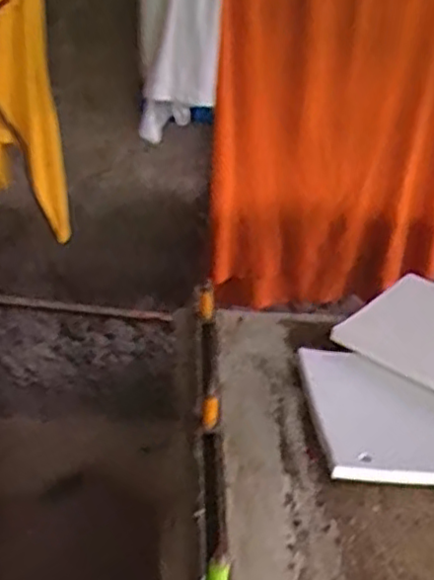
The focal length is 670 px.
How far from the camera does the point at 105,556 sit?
1407mm

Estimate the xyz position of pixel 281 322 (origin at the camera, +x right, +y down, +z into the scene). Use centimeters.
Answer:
(8.2, 4.2, 86.4)

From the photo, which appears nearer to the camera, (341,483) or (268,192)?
(341,483)

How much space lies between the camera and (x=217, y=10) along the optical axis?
131.0 cm

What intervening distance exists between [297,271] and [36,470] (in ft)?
3.13

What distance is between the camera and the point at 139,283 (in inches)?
67.85

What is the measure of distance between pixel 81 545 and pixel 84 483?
1.048ft

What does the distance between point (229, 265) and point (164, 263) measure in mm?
202

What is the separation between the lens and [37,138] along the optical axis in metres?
1.40

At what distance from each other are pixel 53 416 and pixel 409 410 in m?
1.35

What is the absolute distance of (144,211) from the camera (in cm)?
160.9

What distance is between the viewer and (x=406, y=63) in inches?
53.95

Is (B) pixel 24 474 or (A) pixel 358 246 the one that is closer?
(A) pixel 358 246

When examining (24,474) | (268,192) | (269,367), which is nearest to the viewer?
(269,367)

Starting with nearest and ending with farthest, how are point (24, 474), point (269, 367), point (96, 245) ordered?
point (269, 367) → point (96, 245) → point (24, 474)

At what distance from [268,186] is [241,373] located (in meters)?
0.79

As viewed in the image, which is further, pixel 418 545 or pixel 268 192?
pixel 268 192

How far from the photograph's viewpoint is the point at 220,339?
817 mm

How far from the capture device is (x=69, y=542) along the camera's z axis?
1.41 metres

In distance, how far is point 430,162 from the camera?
1.45 meters

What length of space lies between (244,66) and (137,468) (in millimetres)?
958

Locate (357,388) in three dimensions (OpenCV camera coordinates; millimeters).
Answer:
(149, 105, 726)

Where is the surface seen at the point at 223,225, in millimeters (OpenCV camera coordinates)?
(14, -146, 1546)
